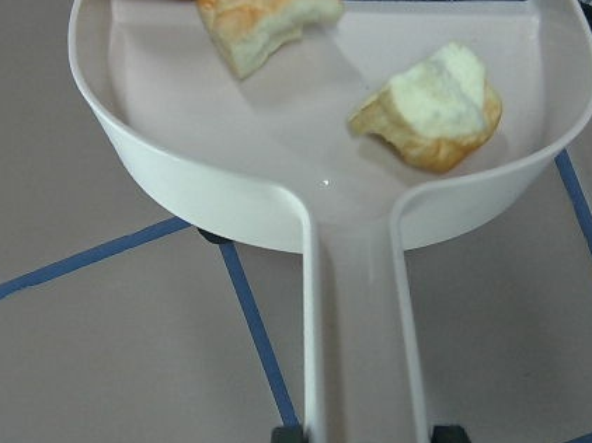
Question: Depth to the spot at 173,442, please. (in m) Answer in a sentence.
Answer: Relative to the camera, the spot at 173,442 sits at a depth of 0.446 m.

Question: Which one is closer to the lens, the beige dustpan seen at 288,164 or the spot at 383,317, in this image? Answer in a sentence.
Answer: In the depth comparison of the beige dustpan seen at 288,164 and the spot at 383,317, the closer one is the spot at 383,317.

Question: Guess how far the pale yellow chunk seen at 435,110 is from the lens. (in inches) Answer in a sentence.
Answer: The distance from the camera to the pale yellow chunk seen at 435,110 is 10.2 in.

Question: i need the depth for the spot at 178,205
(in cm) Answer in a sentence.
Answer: The estimated depth of the spot at 178,205 from the camera is 22.1 cm.

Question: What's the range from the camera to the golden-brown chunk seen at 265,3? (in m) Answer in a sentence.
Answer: From the viewpoint of this photo, the golden-brown chunk seen at 265,3 is 0.273 m away.

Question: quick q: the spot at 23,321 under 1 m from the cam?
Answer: Yes.

